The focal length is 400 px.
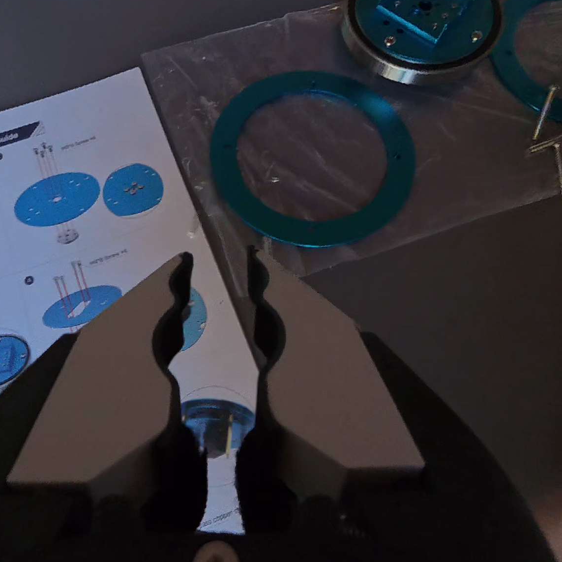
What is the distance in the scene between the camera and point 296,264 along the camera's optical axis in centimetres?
22.2

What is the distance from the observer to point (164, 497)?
6.94 inches

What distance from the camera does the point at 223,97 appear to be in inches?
9.86

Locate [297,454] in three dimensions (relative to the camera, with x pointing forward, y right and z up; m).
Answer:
(0.069, 0.002, -0.030)

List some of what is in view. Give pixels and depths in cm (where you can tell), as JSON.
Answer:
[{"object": "clear plastic sheet", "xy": [468, 105]}, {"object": "blue bracket", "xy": [419, 16], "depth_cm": 25.7}, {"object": "flat blue ring", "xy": [225, 188]}]

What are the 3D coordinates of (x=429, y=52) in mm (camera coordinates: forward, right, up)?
(251, 83, 133)

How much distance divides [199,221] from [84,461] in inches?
6.91

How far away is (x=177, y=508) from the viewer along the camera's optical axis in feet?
0.578

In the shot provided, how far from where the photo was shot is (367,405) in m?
0.079

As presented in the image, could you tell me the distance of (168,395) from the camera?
75 millimetres

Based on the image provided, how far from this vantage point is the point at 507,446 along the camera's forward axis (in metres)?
0.206

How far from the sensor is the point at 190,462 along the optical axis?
7.23 inches

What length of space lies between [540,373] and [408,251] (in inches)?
3.42
